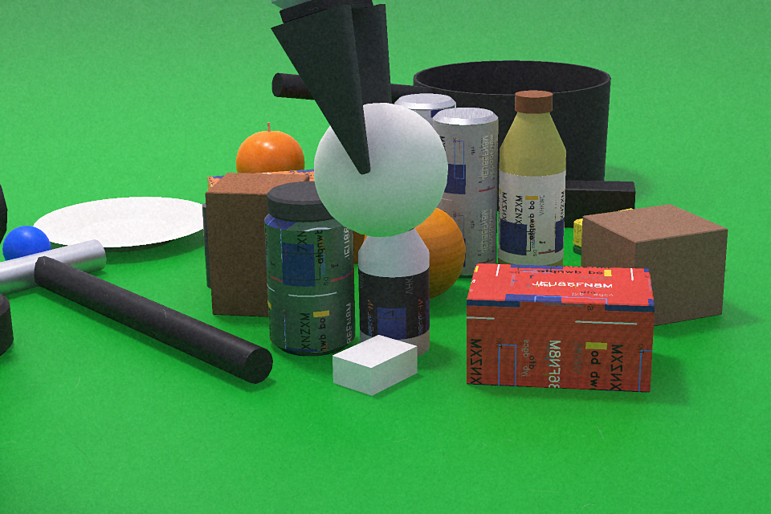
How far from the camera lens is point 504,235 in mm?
1042

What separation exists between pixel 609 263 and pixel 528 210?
0.317ft

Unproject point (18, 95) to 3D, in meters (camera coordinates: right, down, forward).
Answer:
(-0.535, -0.234, 1.861)

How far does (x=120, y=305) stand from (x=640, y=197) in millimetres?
573

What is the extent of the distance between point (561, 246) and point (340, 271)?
0.789 feet

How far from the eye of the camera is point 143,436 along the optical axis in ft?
2.57

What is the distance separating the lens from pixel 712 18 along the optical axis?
8.302ft

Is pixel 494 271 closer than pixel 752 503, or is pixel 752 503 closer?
pixel 752 503

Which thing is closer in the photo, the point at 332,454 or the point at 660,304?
the point at 332,454

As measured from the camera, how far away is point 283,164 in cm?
127.9

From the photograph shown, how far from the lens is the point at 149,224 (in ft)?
3.96

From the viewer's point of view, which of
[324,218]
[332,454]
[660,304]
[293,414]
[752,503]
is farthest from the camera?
[660,304]

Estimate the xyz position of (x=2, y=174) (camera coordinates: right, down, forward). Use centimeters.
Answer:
(-42.4, -9.1, 141.5)

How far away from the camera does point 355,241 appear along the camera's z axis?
109.0 centimetres

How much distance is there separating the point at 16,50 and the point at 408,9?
868 millimetres

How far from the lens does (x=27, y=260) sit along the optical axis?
1.04 m

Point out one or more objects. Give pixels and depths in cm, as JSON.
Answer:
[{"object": "block", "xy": [374, 365], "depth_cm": 83.4}, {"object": "bottle", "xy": [395, 289], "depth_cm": 87.6}]

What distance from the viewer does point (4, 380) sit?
869 mm
